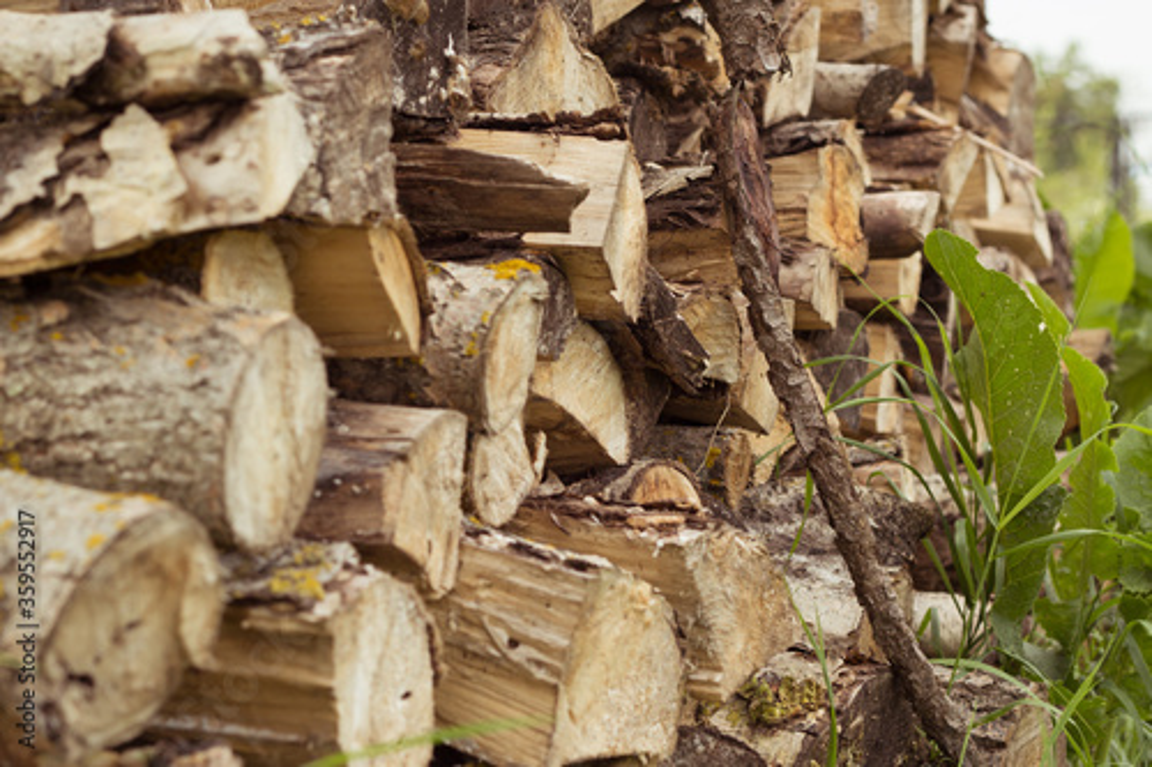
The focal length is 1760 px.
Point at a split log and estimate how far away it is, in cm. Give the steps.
Position in the image: (690, 581)
Edge pixels: (531, 500), (786, 646)
Size in the image = √((786 − 531)² + (646 − 500)²) = 294 px
Actual size ≈ 22.3 cm
Depth = focal length × actual size ÷ size in the image = 1760 × 22.3 ÷ 294 = 133.5 cm
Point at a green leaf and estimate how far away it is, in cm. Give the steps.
Position in the image: (1005, 367)
Edge pixels: (959, 238), (1040, 480)
Size in the image = √((1040 − 959)² + (480 − 238)²) = 255 px
Actual size ≈ 22.7 cm
Depth = focal length × actual size ÷ size in the image = 1760 × 22.7 ÷ 255 = 156.7 cm
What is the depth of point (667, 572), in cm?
132.1
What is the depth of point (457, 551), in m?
1.22
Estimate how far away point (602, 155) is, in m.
1.41
